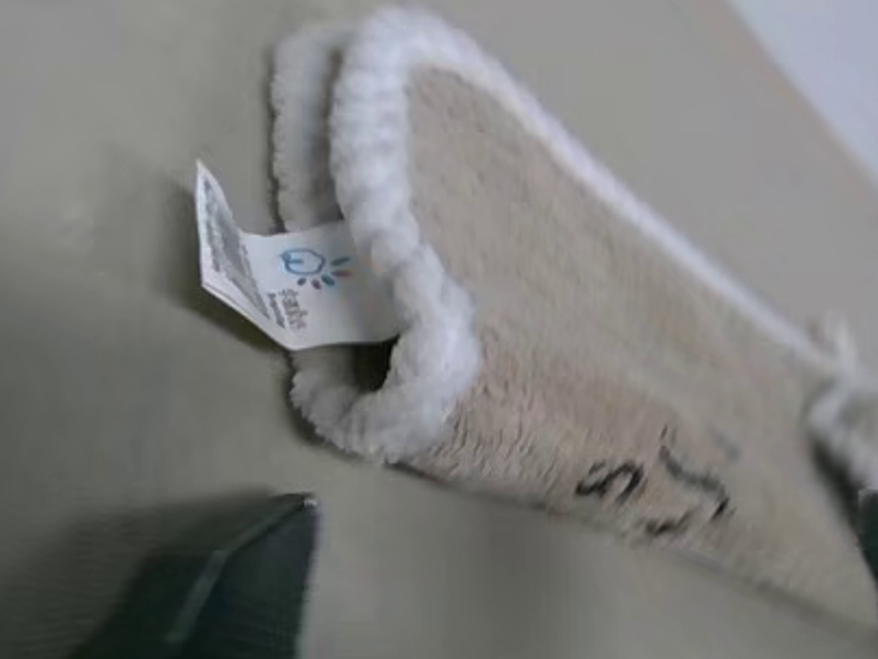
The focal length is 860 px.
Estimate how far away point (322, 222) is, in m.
0.13
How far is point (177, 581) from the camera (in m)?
0.07
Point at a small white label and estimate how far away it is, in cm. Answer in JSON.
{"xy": [300, 283], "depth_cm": 12.0}
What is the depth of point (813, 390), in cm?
28.5
